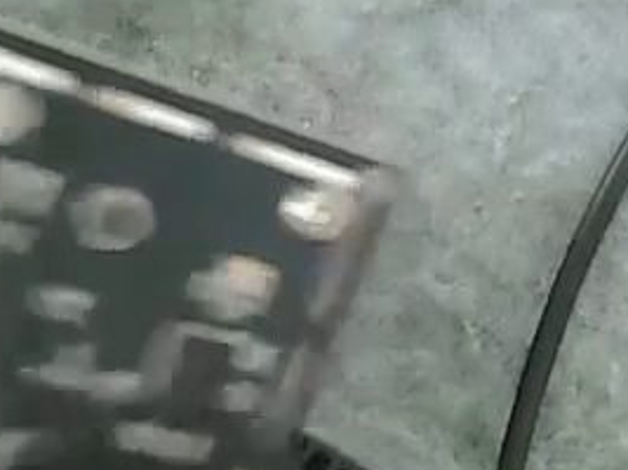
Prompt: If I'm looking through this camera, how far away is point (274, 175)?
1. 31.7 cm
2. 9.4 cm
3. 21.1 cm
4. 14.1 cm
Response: 2

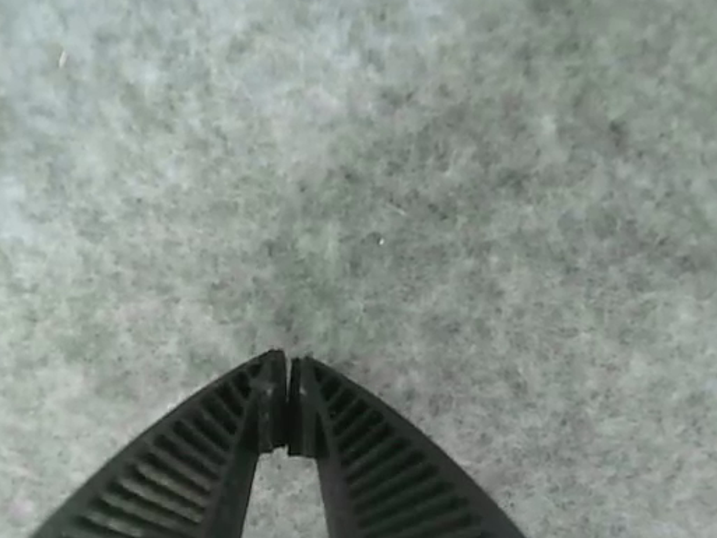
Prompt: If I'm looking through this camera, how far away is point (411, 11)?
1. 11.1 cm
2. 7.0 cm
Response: 1

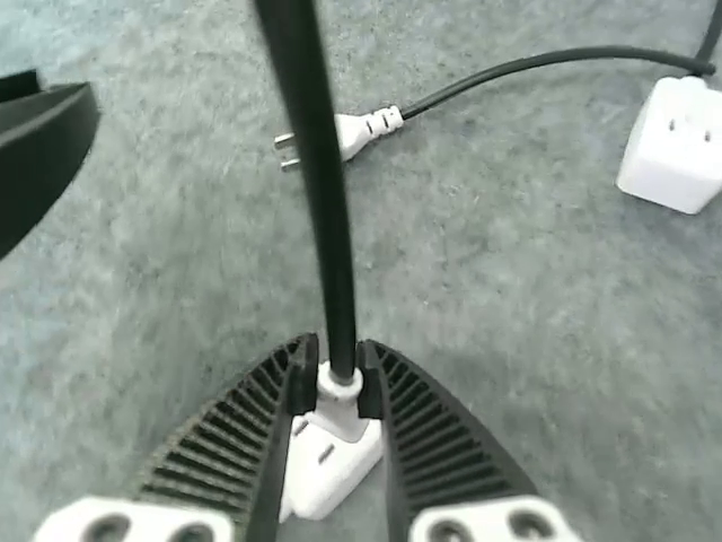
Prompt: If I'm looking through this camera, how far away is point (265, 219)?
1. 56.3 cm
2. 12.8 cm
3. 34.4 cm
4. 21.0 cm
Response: 4

